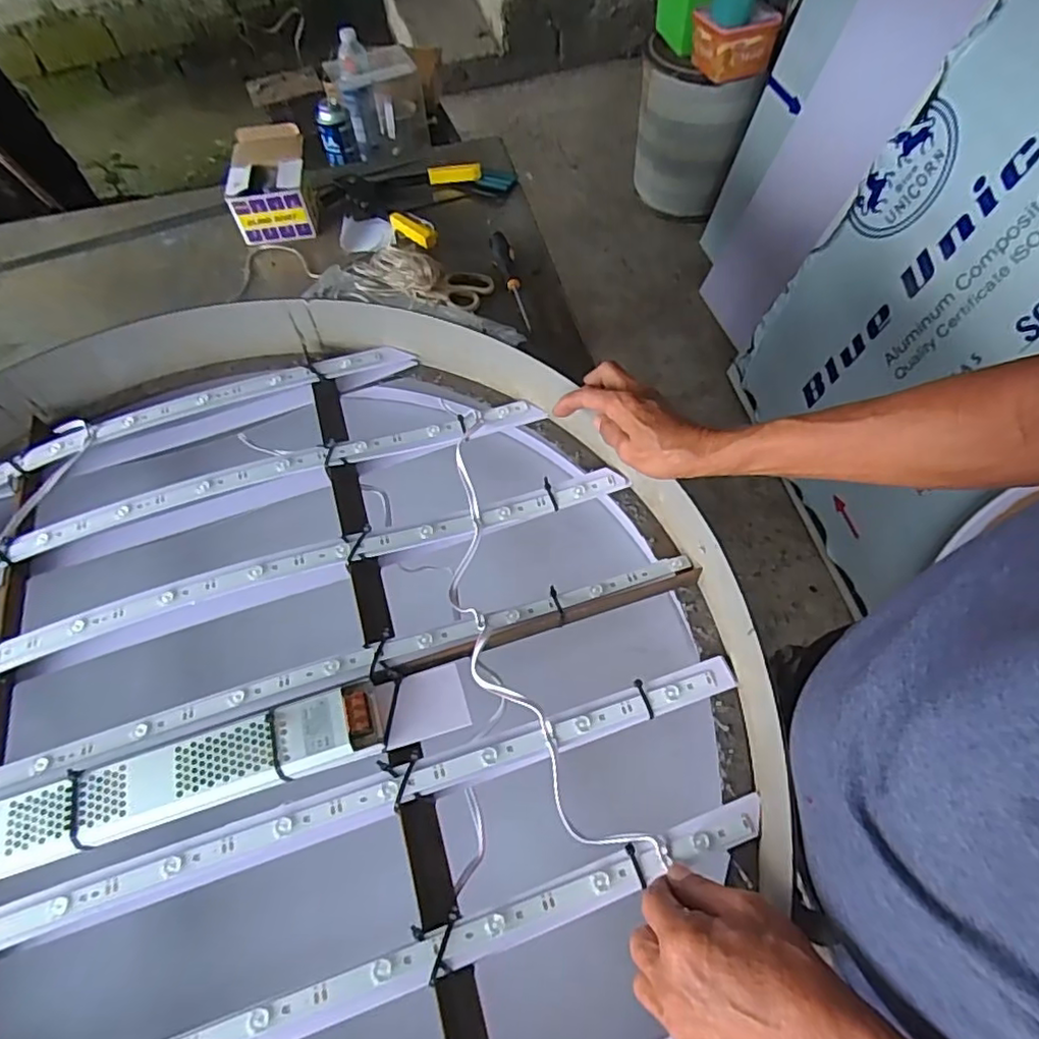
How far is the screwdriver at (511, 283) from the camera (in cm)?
87.9
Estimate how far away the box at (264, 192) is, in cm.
99.2
